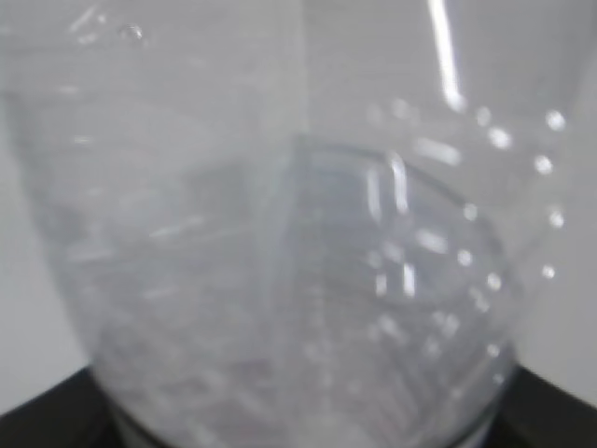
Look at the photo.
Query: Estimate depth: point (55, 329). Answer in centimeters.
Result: 38.1 centimeters
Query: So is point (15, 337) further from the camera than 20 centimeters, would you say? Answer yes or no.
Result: yes
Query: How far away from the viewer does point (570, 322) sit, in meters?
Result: 0.282 meters
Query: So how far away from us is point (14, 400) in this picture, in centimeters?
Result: 32.4 centimeters
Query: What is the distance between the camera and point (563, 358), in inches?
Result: 10.8 inches
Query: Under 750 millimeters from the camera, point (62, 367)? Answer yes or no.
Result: yes
